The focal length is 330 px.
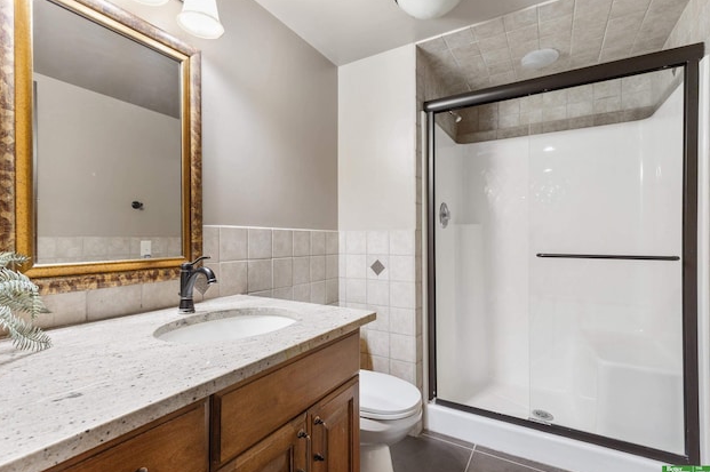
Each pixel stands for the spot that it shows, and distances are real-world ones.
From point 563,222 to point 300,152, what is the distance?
173 centimetres

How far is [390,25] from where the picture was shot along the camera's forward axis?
1.76 meters

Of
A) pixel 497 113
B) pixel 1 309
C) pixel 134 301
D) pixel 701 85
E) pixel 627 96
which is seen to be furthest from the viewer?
pixel 497 113

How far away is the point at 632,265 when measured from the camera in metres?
1.92

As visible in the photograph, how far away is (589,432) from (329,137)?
6.84 ft

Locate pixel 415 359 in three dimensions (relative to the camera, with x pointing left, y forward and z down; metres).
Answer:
(-0.35, 1.89, 0.71)

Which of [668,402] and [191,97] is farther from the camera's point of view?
[668,402]

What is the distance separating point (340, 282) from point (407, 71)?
52.8 inches

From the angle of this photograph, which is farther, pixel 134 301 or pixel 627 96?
pixel 627 96

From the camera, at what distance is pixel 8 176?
0.84 m

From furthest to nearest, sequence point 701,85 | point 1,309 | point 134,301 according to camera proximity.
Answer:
point 701,85
point 134,301
point 1,309

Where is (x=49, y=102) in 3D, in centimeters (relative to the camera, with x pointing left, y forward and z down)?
(86, 92, -38)

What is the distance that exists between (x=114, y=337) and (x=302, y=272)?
1.04 meters

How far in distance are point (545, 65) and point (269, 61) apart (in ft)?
5.82

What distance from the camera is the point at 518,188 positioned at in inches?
91.3

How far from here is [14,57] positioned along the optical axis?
0.85 meters

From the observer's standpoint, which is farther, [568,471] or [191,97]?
[568,471]

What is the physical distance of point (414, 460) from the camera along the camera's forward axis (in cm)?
166

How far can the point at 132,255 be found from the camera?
3.59ft

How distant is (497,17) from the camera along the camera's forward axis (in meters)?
1.70

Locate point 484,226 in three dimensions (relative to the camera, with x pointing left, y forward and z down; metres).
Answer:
(-0.94, 2.42, -0.07)

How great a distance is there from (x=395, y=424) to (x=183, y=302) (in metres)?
0.93

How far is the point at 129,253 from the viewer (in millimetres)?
1088
